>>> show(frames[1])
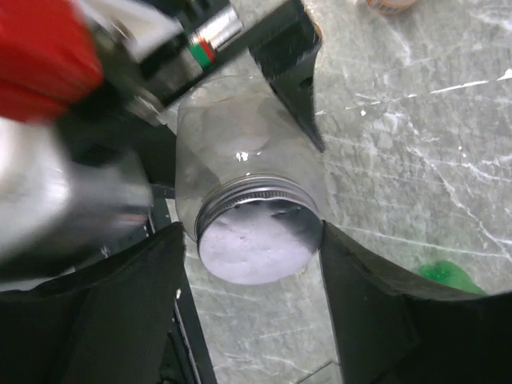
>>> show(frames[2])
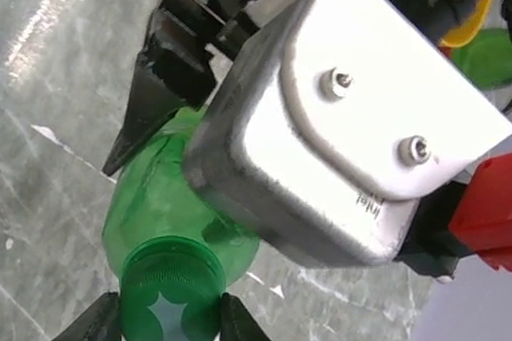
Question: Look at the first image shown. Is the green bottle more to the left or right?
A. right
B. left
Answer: A

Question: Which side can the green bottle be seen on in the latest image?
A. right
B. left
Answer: B

